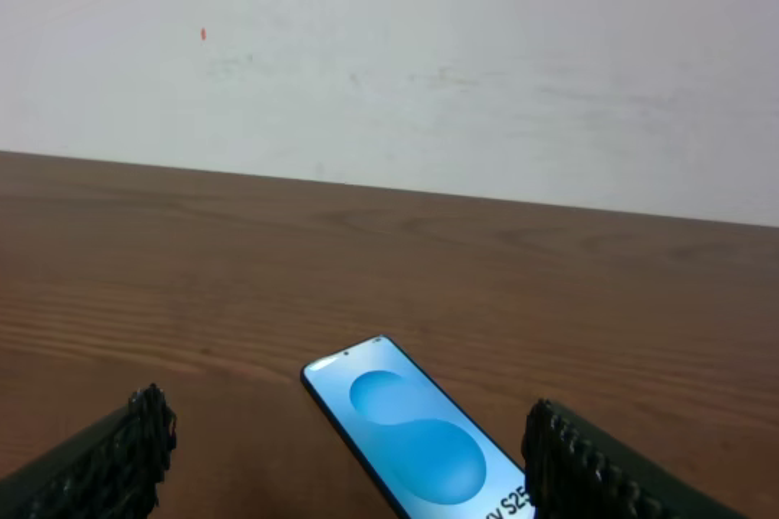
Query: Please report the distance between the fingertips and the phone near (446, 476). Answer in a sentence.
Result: Measured from the fingertips, the phone is 19 centimeters away.
